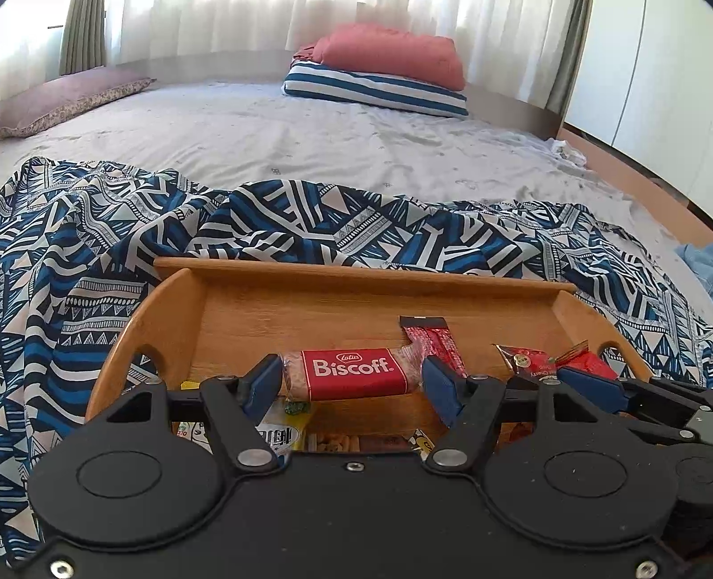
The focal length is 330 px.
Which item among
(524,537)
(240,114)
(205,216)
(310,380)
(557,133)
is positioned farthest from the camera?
(557,133)

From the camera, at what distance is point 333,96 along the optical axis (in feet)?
3.010

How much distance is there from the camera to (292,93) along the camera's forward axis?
91.6cm

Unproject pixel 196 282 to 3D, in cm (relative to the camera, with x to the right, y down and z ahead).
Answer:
(-10.6, 0.1, 20.6)

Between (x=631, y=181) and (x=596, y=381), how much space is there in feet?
3.800

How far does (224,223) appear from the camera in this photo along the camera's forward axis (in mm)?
272

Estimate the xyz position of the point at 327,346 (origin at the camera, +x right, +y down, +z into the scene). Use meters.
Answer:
(-0.016, 0.040, 0.199)

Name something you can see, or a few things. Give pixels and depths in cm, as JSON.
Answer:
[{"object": "red Biscoff biscuit pack", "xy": [351, 373], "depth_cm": 14.0}, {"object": "grey bed", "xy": [311, 133], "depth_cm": 59.3}, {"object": "wooden tray", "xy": [356, 278], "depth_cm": 23.3}]

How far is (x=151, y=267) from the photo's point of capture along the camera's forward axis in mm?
211

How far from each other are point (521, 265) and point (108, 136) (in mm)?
760

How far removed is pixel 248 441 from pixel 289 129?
0.631m

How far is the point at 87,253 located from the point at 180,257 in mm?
107

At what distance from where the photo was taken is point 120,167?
1.177 feet

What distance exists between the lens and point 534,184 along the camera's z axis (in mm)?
596

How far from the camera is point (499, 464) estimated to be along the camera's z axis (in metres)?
0.054

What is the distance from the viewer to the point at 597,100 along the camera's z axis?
3.046 feet

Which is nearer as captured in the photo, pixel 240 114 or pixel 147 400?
pixel 147 400

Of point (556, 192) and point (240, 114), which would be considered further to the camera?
point (240, 114)
